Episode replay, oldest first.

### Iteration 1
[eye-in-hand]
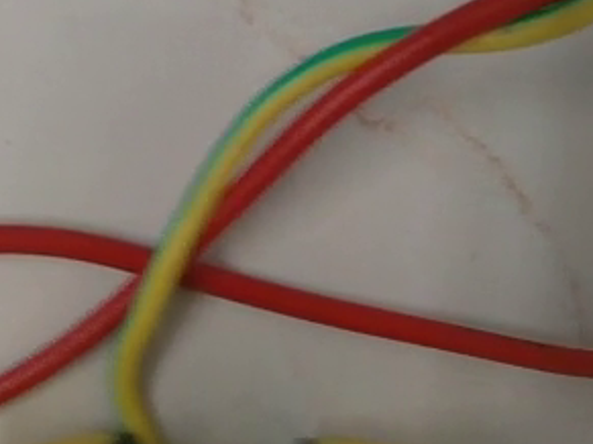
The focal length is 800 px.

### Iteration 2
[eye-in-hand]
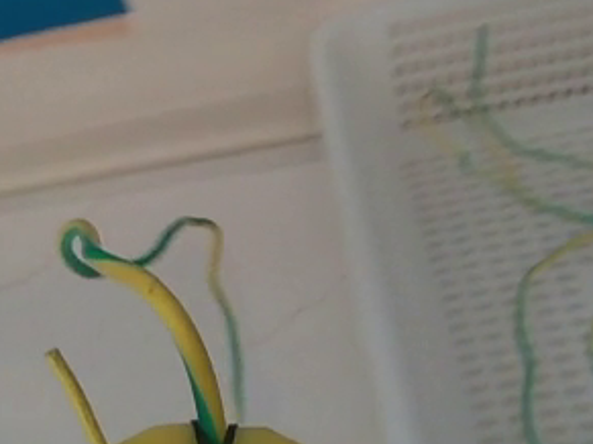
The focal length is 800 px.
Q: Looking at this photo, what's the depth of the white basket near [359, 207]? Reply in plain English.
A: The white basket near [359, 207] sits about 399 mm away.
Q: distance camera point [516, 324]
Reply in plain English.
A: Close to 458 mm.
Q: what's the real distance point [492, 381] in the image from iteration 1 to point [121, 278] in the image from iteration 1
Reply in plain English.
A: roughly 46 mm
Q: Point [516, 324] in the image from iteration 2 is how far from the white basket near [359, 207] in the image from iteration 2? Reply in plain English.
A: That's roughly 124 mm.
